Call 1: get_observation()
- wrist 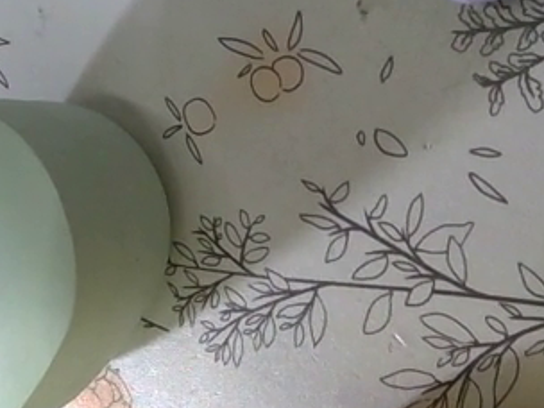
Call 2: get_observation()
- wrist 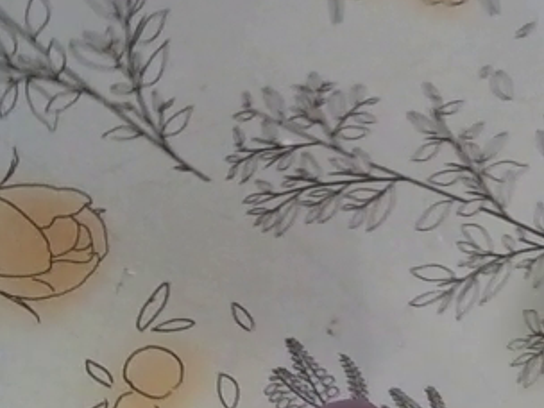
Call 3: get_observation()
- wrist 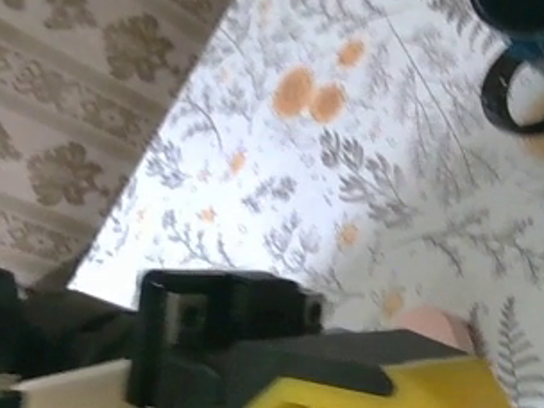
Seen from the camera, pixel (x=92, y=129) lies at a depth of 69.4 cm.
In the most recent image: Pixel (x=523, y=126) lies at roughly 30.2 cm from the camera.
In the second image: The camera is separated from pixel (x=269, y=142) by 10.1 cm.
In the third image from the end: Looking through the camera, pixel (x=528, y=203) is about 8.4 cm away.
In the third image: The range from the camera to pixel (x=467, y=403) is 14.1 cm.
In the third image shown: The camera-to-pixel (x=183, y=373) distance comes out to 16.2 cm.
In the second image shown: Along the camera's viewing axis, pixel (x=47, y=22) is 8.9 cm out.
